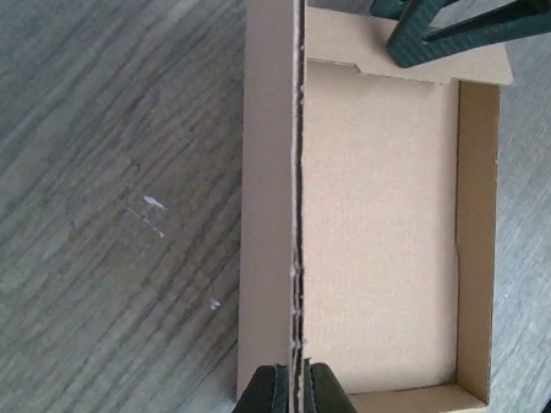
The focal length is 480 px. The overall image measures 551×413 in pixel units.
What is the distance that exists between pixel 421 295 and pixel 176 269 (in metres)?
0.14

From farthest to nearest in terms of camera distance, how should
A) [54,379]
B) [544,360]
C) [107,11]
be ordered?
[544,360] → [107,11] → [54,379]

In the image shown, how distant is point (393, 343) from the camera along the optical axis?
0.27m

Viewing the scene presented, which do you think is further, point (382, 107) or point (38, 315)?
point (382, 107)

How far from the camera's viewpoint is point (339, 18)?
21.8 cm

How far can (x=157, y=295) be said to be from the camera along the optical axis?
25.4 centimetres

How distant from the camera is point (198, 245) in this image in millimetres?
260

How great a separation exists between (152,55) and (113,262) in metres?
0.11

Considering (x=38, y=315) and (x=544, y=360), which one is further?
(x=544, y=360)

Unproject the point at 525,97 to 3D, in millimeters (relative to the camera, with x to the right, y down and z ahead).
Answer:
(161, -70, 303)

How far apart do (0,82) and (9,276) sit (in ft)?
0.32

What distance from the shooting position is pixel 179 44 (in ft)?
0.88

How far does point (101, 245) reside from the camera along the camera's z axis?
251mm

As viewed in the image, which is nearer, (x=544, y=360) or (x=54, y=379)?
(x=54, y=379)

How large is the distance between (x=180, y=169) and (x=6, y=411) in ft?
0.49

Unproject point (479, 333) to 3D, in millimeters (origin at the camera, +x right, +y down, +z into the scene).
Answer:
(114, 71, 263)

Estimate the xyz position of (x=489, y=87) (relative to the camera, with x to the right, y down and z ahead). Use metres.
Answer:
(0.118, -0.065, 0.260)

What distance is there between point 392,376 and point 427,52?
0.17 meters

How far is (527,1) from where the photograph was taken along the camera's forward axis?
0.19 metres

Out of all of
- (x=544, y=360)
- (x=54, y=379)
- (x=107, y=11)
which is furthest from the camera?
(x=544, y=360)

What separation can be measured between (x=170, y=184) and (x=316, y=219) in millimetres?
81

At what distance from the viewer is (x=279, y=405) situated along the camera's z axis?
0.08 m

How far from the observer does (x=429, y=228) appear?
0.28 metres
